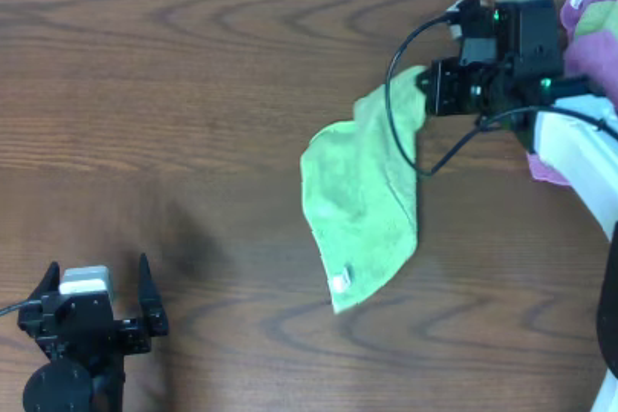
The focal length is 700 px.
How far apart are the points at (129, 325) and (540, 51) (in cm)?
48.6
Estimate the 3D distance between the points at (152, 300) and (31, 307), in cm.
11.6
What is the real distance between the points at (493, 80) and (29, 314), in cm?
53.7
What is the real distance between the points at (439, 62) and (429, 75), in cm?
8.5
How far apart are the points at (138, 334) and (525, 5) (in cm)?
49.8
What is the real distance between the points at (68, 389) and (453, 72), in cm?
51.4
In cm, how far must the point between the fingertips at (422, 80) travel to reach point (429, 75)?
2.4
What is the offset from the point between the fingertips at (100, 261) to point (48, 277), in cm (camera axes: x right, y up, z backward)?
-4.2, -1.5, 3.5
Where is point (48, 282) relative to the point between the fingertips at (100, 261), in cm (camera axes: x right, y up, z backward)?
-4.0, -1.9, 4.0
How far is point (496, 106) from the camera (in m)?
0.751
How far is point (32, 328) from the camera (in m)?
0.699
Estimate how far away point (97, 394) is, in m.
0.592
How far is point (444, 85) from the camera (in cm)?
78.8
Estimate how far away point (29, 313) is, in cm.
68.3
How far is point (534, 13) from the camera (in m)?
0.674
